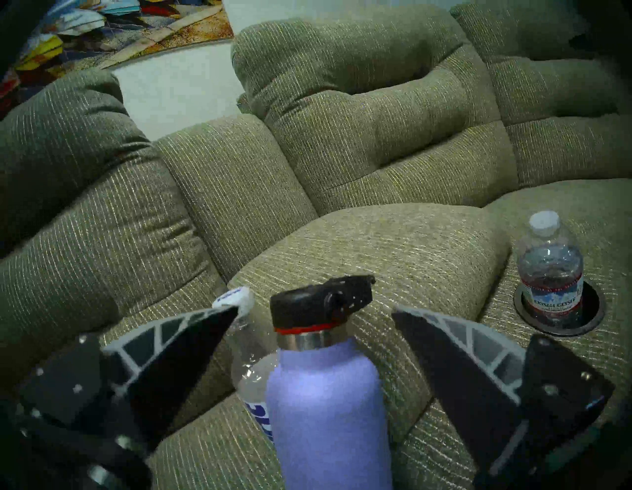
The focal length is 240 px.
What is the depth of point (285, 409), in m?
0.120
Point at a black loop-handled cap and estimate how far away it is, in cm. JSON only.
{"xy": [325, 303], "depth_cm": 13.2}
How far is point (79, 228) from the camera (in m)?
0.298
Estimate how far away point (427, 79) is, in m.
0.605
